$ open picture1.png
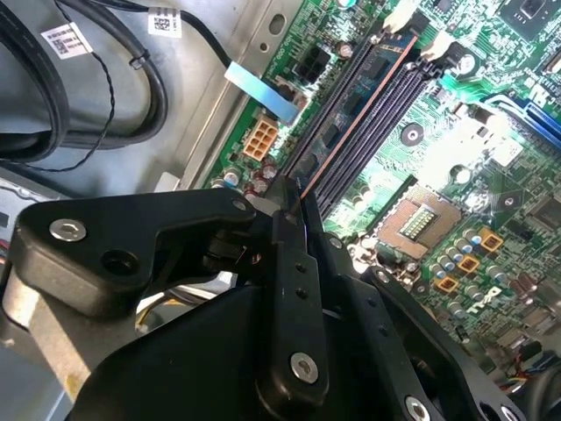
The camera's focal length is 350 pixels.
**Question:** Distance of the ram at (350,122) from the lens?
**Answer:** Depth: 16.4 centimetres.

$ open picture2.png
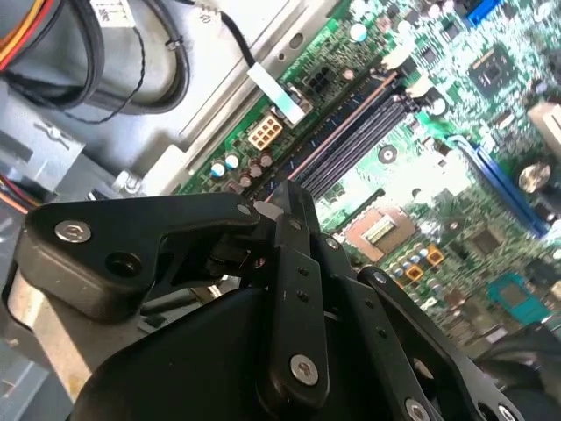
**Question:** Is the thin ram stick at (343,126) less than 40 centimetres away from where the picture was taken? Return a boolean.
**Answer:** True

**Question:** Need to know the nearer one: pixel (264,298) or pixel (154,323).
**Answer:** That would be pixel (264,298).

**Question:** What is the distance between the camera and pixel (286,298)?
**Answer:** Depth: 7.8 centimetres.

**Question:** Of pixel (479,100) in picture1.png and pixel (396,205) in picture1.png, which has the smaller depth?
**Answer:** Going with pixel (479,100) in picture1.png.

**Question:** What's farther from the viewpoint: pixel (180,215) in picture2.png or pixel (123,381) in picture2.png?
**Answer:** Pixel (180,215) in picture2.png.

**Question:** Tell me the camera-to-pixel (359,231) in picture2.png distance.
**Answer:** It's about 23.7 centimetres away.

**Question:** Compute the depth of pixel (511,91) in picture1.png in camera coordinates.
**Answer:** The depth is 16.9 centimetres.

